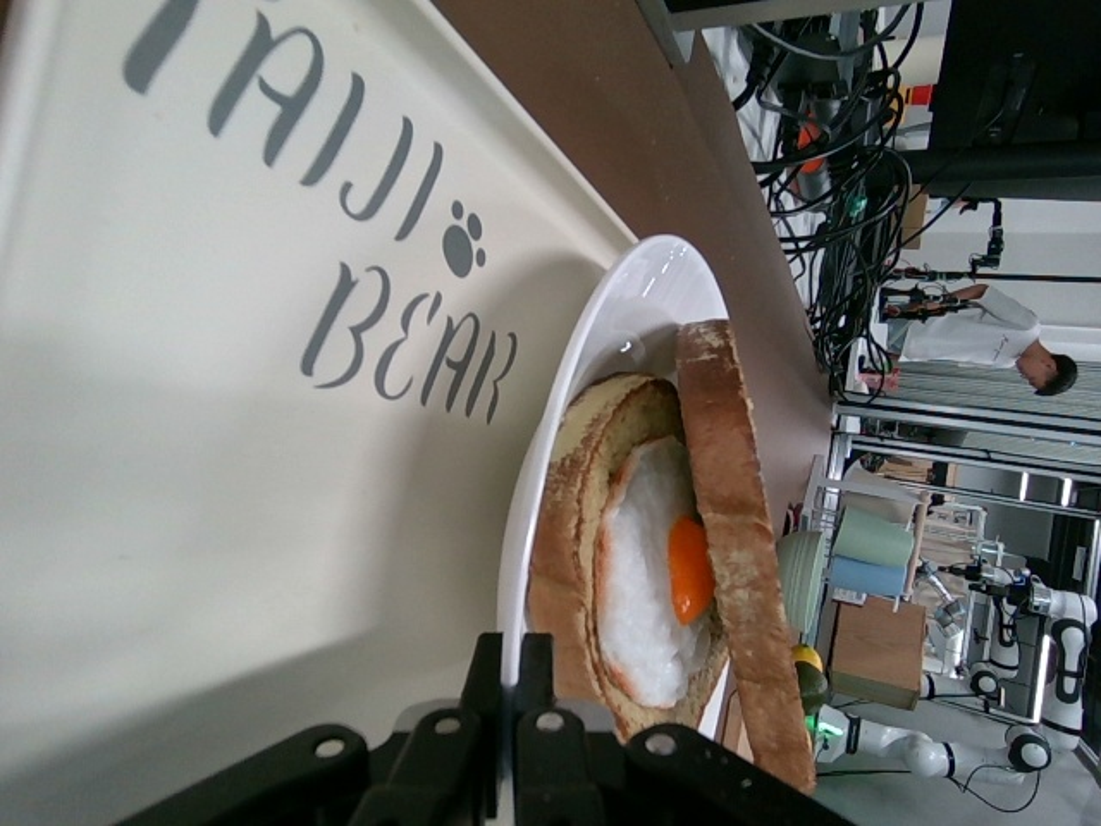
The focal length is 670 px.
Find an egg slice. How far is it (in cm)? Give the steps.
Position in the image: (651, 653)
Opposite edges: (646, 443), (655, 706)
Size in pixels = √((655 − 646)² + (706 − 443)²) = 263 px
Actual size ≈ 7.8 cm
Distance from the camera = focal length × actual size / size in pixels = 670 × 7.8 / 263 = 19.9 cm
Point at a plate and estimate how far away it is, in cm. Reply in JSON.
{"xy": [659, 288], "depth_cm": 22.1}
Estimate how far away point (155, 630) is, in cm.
11.6
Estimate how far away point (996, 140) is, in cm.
79.8
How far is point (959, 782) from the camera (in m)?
2.216
